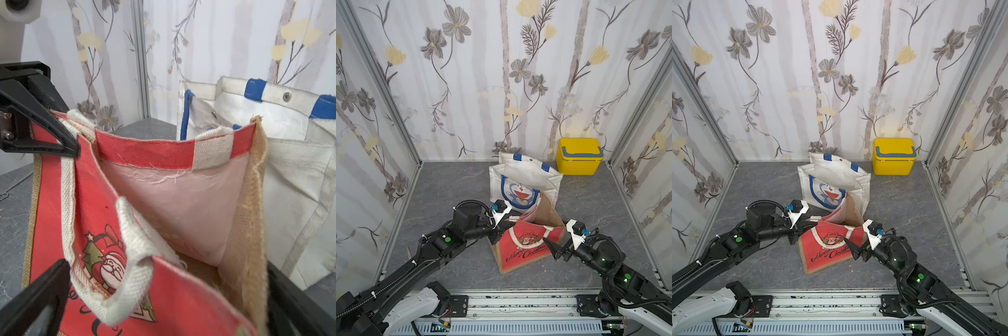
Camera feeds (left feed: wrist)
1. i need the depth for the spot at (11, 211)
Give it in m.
0.438 m
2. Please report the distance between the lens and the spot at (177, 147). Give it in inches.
6.3 in
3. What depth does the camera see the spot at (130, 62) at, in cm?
82.6 cm
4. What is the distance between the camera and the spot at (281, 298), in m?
0.070 m
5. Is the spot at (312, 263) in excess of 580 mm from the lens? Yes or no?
no
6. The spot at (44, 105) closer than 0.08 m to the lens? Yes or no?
no
